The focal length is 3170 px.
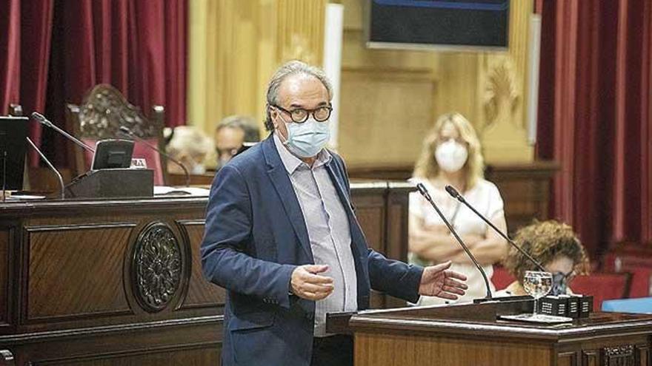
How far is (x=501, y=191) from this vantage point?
2028cm

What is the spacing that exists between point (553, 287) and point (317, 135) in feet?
7.37

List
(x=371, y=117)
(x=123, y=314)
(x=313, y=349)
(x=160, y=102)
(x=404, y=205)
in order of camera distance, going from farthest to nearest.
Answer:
(x=371, y=117)
(x=160, y=102)
(x=404, y=205)
(x=123, y=314)
(x=313, y=349)

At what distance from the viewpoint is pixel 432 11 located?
19.0 metres

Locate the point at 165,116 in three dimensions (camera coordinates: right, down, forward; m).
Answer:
(-0.84, -0.35, 16.52)

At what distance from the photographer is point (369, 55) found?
2016cm

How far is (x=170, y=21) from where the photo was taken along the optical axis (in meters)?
16.6

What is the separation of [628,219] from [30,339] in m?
13.0

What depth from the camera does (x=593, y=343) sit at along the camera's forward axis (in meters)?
8.62

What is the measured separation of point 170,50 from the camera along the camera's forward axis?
16641mm

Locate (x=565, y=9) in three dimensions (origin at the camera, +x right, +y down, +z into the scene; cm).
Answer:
(164, -118, 2161)

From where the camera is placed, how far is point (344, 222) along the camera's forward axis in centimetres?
932

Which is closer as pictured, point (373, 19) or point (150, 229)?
point (150, 229)

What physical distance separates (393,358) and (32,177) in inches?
229

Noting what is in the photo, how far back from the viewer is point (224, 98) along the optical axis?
17.7 metres

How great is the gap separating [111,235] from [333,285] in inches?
105

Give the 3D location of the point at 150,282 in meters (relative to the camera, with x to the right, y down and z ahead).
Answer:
(-0.62, 0.36, 11.30)

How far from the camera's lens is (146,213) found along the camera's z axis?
1134 centimetres

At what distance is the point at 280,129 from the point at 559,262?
288 centimetres

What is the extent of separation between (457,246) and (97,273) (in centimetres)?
347

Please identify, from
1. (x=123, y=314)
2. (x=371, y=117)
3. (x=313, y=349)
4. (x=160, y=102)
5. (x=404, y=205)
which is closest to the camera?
(x=313, y=349)

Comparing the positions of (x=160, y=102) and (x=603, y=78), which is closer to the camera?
(x=160, y=102)

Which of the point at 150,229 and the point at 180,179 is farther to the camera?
the point at 180,179
